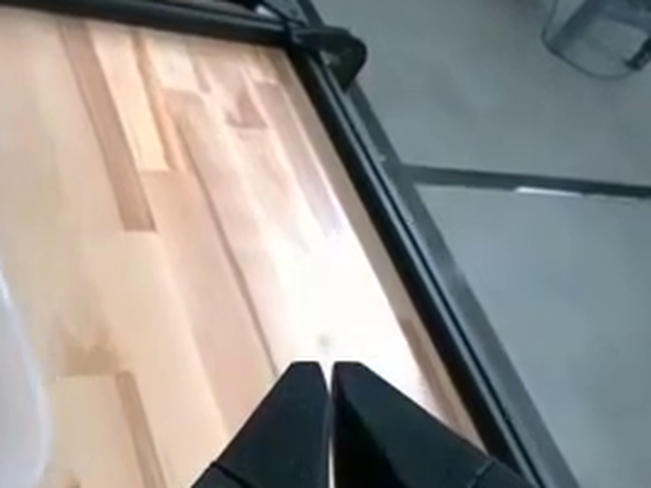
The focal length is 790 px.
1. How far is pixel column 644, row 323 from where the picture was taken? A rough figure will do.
2.3 m
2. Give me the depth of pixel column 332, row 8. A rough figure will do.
2.5 m
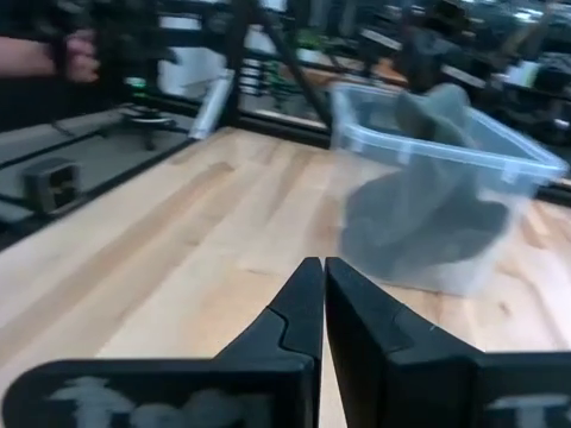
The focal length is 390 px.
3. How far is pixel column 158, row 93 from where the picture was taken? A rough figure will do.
0.8 m
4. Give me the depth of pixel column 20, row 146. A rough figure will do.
2.8 m
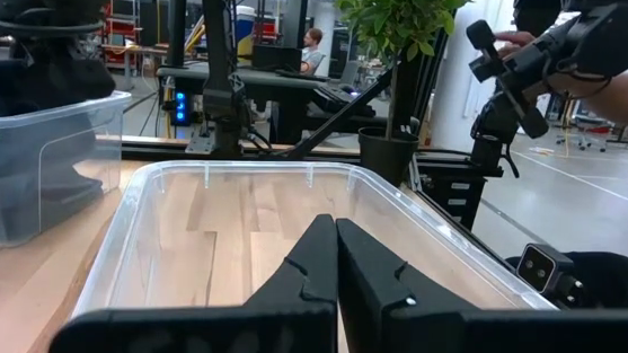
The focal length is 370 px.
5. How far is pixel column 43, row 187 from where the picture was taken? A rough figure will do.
0.4 m
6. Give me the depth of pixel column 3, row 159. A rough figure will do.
0.4 m
